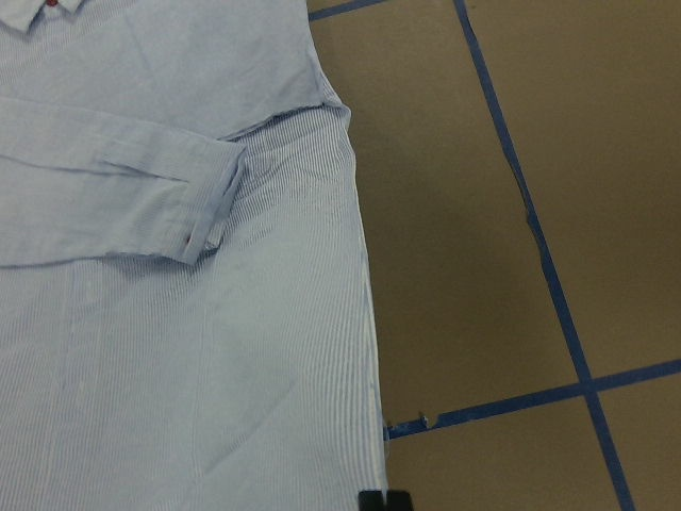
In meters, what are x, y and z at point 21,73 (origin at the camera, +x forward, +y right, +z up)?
(0.494, -0.323, 0.182)

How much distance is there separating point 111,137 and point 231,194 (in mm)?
125

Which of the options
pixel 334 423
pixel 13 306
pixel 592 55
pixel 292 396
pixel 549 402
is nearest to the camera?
pixel 334 423

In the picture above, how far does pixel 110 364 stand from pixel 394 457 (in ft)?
0.757

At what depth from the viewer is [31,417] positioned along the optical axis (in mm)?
362

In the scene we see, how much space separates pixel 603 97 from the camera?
43.8 cm

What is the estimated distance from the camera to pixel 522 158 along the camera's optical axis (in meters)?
0.432

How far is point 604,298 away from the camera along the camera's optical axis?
39.6cm

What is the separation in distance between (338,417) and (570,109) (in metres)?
0.360

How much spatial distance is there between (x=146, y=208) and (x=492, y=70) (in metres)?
0.332

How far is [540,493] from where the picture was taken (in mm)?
366

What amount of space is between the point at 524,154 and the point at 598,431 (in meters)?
0.232

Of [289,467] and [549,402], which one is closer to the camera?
[289,467]

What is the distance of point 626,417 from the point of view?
1.220 ft

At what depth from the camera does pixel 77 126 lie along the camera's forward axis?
1.478 ft

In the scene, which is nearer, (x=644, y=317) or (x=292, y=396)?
(x=292, y=396)

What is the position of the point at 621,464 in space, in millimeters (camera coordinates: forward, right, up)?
(364, 208, -157)

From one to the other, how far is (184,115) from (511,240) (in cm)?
30.8

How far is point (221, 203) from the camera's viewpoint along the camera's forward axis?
16.09 inches

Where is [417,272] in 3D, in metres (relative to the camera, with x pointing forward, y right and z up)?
(0.417, 0.064, -0.015)

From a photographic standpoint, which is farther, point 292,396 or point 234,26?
point 234,26

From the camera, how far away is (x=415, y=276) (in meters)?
0.417

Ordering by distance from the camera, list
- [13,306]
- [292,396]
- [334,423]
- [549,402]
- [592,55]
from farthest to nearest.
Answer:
[592,55] → [13,306] → [549,402] → [292,396] → [334,423]
